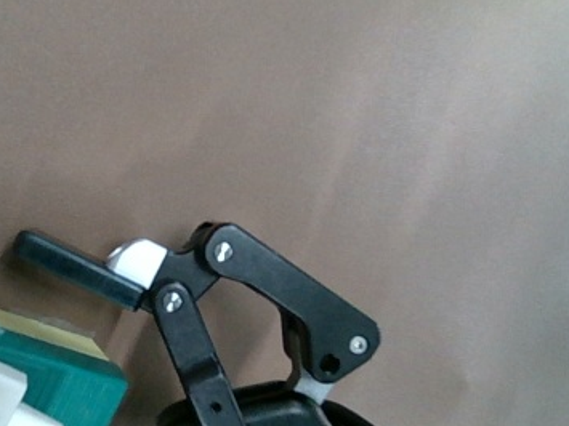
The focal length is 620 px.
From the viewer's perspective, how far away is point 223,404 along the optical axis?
160 millimetres

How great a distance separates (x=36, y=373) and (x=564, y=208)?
30.0 cm

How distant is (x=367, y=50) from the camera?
239mm

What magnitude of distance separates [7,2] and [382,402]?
23.2 centimetres

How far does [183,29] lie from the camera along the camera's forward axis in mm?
189

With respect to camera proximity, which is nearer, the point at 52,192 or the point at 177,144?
the point at 52,192

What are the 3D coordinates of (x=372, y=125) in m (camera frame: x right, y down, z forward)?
(0.034, -0.034, 0.250)

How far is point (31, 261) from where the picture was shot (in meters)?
0.157

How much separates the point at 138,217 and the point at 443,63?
0.148 meters

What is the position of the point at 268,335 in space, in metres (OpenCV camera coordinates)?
(-0.007, 0.047, 0.240)

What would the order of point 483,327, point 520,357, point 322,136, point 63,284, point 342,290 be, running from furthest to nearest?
point 520,357 > point 483,327 > point 342,290 > point 322,136 > point 63,284

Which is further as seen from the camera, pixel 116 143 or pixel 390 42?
pixel 390 42

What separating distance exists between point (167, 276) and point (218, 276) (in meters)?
0.014

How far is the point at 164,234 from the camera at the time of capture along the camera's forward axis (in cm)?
20.1

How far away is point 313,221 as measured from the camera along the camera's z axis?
242 millimetres

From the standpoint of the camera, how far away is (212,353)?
0.161m

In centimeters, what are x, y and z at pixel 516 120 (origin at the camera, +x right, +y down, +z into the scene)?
(10.8, -4.3, 30.9)

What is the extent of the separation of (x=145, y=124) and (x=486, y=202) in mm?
185

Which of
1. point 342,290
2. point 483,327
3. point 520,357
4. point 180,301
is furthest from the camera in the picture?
point 520,357

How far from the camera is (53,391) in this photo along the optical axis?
154 mm

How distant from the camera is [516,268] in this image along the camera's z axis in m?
0.340

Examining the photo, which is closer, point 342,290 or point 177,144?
point 177,144

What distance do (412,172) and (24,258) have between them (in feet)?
0.555
